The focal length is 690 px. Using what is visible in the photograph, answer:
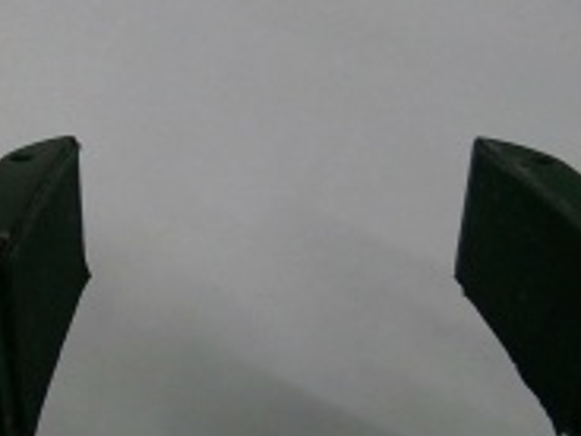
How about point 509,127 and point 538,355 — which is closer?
point 538,355

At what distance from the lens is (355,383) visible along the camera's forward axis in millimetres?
128

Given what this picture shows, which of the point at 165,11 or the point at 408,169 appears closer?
the point at 408,169

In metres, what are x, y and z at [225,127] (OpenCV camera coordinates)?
(-0.016, -0.022, 0.163)

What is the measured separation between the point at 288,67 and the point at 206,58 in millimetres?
22

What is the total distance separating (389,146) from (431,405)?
0.210ft

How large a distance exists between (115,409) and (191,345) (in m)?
0.018

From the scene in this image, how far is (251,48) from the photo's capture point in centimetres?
18.3

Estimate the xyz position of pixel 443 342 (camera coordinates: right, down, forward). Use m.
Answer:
(0.028, 0.023, 0.137)

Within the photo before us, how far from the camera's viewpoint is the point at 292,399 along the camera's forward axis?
0.124 metres

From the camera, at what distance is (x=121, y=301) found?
0.424ft

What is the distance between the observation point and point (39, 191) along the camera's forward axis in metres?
0.078

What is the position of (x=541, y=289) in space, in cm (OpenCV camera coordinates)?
(2.9, 0.8, 8.4)

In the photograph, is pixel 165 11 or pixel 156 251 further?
pixel 165 11

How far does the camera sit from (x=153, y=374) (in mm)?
122

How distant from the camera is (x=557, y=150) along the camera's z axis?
0.177 meters

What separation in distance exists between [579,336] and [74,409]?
0.260 feet

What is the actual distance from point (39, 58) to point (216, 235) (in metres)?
0.070

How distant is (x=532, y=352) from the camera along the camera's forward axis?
3.42 inches

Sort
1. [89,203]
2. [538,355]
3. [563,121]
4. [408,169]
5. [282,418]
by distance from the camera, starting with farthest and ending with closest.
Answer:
[563,121] → [408,169] → [89,203] → [282,418] → [538,355]

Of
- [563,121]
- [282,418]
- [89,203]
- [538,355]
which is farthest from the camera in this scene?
[563,121]

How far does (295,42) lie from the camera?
187 mm

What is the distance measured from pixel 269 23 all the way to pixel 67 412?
12.0 centimetres
